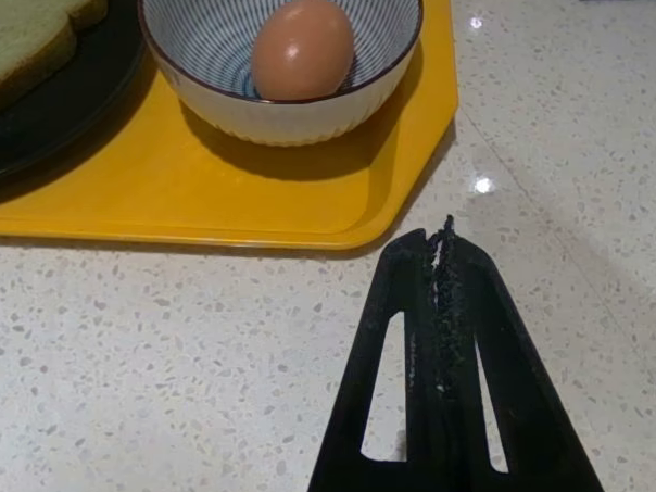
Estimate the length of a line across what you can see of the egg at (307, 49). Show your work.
True size ≈ 4.3 cm
Opposite edges: (253, 49), (354, 49)
Apparent size = 354 - 253 = 101 px
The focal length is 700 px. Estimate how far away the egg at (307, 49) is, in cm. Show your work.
Depth = focal length · true size / apparent size = 700 · 4.3 / 101 = 29.8 cm
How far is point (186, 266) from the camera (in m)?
0.292
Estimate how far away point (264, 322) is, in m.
0.283
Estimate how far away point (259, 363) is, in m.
0.275
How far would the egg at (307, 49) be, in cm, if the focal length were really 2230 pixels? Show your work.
Depth = focal length · true size / apparent size = 2230 · 4.3 / 101 = 94.9 cm
